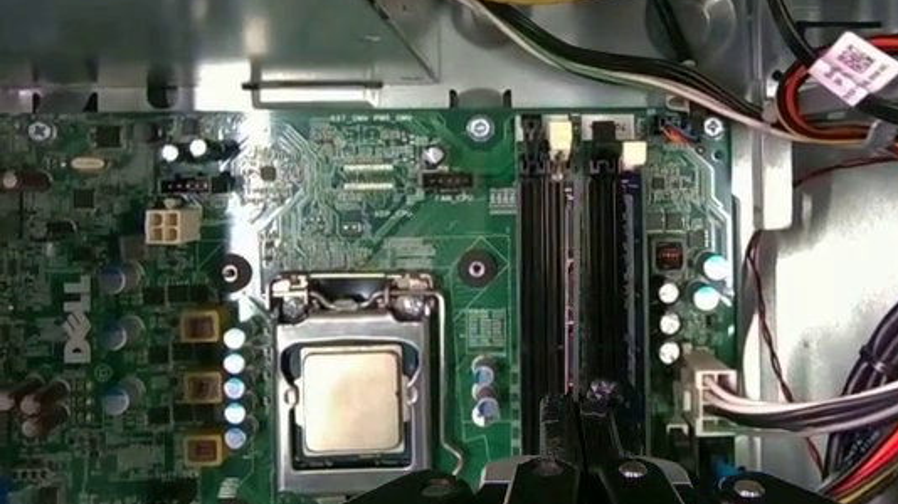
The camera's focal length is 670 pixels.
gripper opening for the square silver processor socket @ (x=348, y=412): 3.0 cm
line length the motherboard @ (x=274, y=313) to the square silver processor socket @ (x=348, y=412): 3.7 cm
